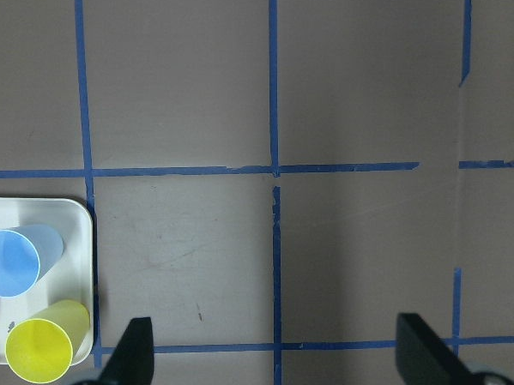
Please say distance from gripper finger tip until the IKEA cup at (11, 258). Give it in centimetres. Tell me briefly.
Around 43.4 cm, I'd say.
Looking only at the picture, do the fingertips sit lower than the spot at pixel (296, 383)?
No.
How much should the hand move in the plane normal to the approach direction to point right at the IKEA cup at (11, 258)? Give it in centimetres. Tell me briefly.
Shift 29.3 cm left and 7.2 cm down.
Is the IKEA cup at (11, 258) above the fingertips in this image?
Yes.
